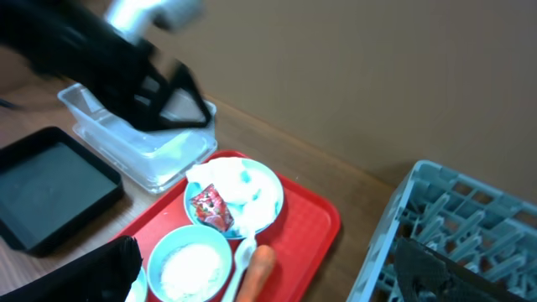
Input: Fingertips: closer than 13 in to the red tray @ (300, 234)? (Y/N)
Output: N
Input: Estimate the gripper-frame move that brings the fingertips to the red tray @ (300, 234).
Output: 2.4 in right, 10.4 in down and 12.0 in forward
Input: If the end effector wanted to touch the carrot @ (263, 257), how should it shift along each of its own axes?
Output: 0.2 in left, 9.7 in down and 9.3 in forward
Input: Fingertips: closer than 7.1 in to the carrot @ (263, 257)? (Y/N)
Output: N
